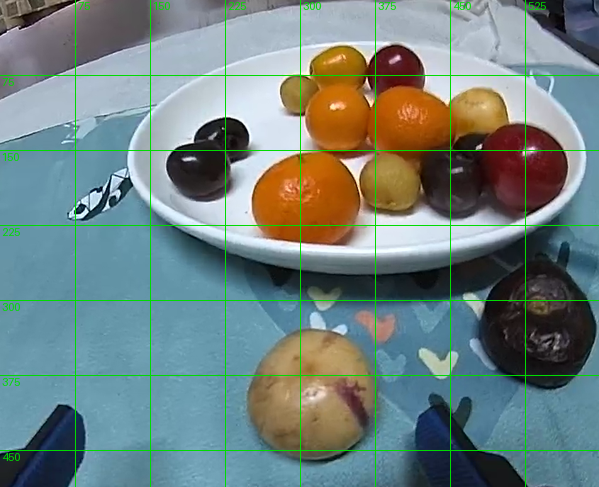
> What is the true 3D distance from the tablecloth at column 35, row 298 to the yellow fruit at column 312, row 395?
0.16 metres
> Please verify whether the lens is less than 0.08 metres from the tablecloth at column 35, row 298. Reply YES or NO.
NO
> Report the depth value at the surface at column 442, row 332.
0.15 metres
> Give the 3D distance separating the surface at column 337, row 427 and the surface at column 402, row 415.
0.03 metres
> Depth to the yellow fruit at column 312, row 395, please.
0.11 metres
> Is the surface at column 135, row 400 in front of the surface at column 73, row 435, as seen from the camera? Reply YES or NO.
NO
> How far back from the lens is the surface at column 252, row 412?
0.12 metres
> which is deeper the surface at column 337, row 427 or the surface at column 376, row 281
The surface at column 376, row 281
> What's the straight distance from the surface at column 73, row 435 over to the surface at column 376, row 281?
0.13 metres
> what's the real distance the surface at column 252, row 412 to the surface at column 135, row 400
0.05 metres
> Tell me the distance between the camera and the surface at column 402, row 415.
0.13 metres
